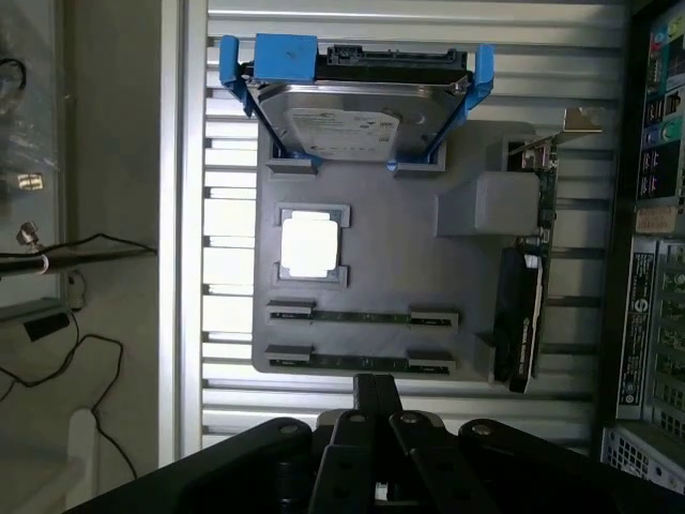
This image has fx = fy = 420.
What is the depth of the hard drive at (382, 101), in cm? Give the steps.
Real size ≈ 11.2 cm
Opposite edges: (235, 93), (472, 107)
Apparent size = sqrt((472 - 235)^2 + (107 - 93)^2) = 237 px
Distance = focal length * real size / apparent size = 420 * 11.2 / 237 = 19.8 cm
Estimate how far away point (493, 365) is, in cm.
29.8
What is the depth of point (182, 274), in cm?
35.1
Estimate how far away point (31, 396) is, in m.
1.284
